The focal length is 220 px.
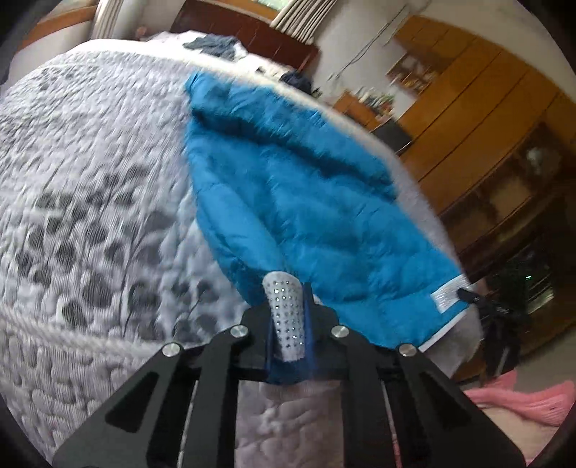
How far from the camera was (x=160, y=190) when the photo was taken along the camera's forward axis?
0.186 m

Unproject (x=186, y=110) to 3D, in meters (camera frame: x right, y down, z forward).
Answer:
(-0.161, -0.201, 0.279)

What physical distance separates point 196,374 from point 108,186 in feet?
0.623

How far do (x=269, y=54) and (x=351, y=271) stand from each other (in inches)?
113.70

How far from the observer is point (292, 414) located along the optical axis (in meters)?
0.141

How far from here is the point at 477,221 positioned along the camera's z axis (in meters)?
1.453

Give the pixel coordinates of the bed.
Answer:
(90, 179)

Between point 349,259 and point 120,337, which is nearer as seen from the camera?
point 120,337

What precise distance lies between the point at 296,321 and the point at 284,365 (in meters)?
0.022

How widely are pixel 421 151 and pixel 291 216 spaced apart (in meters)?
2.117

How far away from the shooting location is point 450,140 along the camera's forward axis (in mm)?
1459

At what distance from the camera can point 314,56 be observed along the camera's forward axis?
2.123 metres

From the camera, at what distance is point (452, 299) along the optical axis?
27.3 centimetres

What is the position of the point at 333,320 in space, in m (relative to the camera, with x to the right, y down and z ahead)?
(0.019, 0.035, 0.089)

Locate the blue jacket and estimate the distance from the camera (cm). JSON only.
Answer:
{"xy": [288, 201], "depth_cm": 23.9}

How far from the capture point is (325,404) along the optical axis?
160mm

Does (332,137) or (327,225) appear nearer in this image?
(327,225)

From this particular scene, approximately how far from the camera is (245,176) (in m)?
0.233

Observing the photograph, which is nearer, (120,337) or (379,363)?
(379,363)
